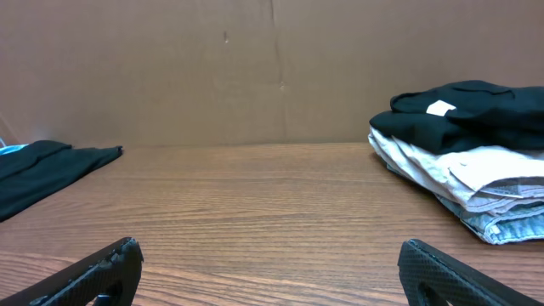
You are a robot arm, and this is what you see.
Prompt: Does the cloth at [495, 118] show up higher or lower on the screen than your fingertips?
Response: higher

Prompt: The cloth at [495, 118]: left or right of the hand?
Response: right

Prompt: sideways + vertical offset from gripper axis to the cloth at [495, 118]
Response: 26.0 cm to the right, then 2.5 cm down

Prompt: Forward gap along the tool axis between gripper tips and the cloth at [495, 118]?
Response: 23.2 cm

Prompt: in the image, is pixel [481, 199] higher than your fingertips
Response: yes

